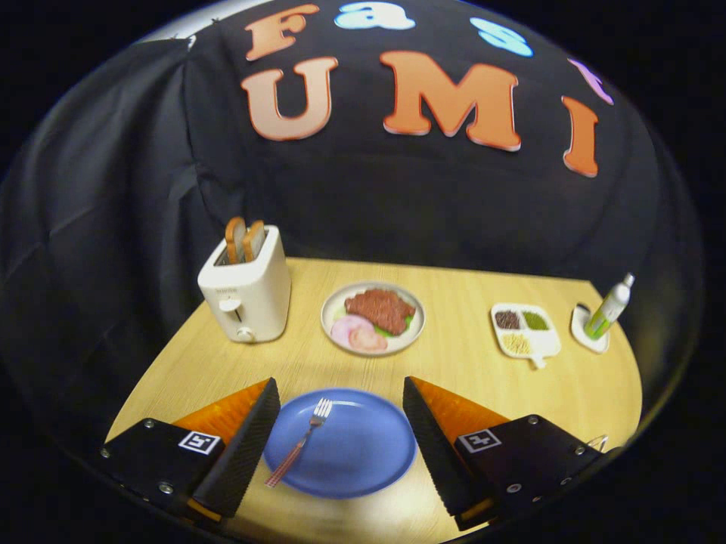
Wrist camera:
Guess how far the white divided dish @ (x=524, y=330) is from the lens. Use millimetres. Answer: Estimated at 422mm.
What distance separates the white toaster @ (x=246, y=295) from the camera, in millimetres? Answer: Close to 345mm.
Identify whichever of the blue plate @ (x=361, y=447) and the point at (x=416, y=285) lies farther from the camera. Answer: The point at (x=416, y=285) lies farther out.
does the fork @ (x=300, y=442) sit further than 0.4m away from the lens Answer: No.
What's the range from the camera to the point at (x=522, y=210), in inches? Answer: The camera is 22.7in from the point at (x=522, y=210).
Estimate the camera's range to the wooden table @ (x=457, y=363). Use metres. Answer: 0.383m.
